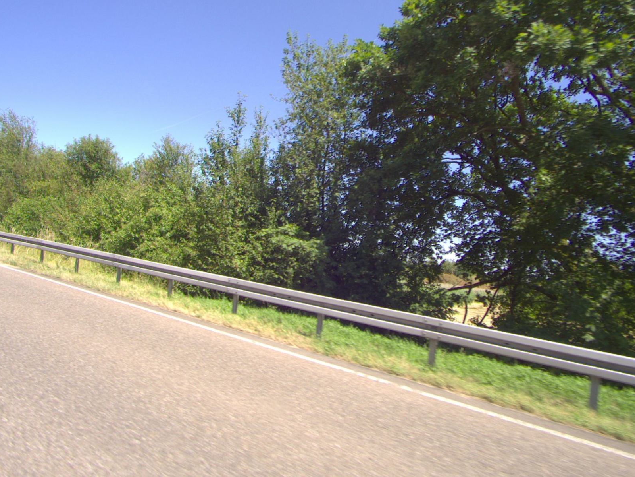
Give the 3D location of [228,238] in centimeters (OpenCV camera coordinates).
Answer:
(-259, 1, 1132)

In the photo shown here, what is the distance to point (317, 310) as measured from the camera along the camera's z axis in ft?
22.6

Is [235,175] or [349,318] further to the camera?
[235,175]

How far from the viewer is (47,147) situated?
3070cm

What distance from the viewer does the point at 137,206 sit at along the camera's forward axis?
1448 cm

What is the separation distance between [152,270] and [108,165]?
14.0m

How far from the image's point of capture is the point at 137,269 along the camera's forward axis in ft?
31.0

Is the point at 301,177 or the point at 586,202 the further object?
the point at 301,177

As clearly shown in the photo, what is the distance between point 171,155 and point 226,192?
805 cm

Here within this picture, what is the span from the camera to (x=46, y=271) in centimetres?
1021

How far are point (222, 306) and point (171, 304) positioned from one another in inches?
47.9

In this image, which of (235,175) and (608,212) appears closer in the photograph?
(608,212)

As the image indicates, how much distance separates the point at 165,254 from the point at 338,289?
6.08m

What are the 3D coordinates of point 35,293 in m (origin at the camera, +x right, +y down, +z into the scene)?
(-5.44, 1.02, 7.40)

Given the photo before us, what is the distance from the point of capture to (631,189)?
8810 millimetres

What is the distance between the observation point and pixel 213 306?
28.6ft

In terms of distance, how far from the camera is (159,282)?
12.1m

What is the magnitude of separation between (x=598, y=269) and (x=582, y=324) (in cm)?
133

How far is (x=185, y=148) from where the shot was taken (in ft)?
58.8

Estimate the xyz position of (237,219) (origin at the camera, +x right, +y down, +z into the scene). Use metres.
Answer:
(-2.49, -0.58, 12.18)

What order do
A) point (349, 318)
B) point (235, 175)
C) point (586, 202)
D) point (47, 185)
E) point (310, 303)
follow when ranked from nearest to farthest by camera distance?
point (349, 318) < point (310, 303) < point (586, 202) < point (235, 175) < point (47, 185)

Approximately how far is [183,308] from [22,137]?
24.4 meters

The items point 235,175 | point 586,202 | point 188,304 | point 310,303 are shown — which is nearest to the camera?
point 310,303
